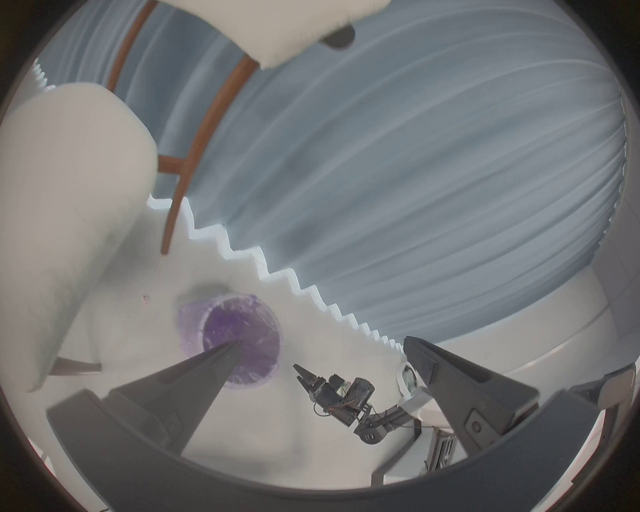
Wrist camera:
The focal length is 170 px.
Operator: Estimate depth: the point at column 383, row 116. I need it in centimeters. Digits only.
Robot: 31.9
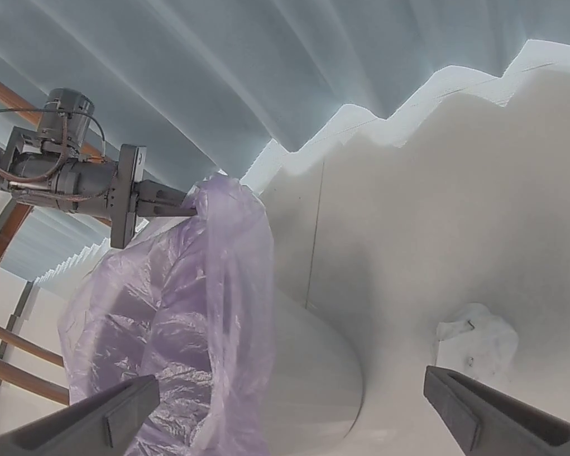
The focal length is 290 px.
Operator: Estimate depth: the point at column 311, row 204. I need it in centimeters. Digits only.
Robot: 54.5
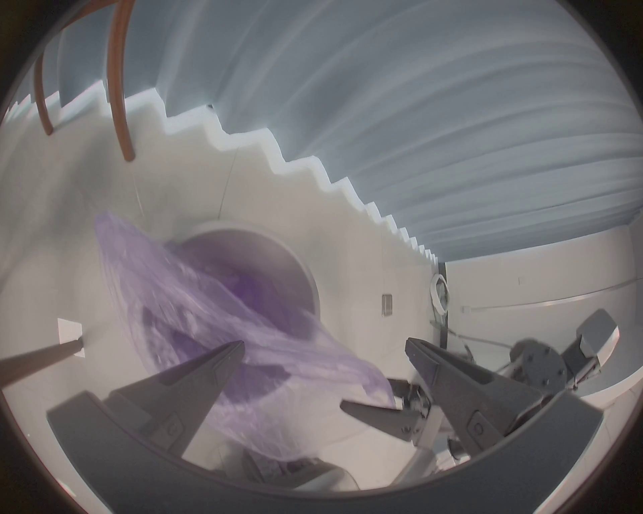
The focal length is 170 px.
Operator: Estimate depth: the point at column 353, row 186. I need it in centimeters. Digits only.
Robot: 77.5
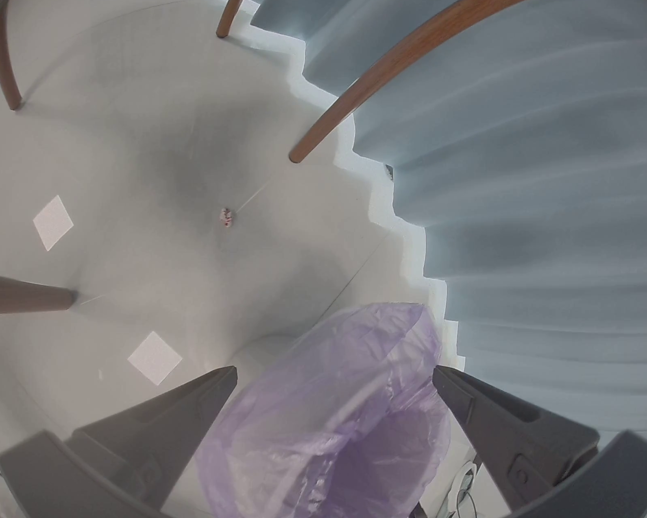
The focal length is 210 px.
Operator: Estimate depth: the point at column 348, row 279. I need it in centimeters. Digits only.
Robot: 44.3
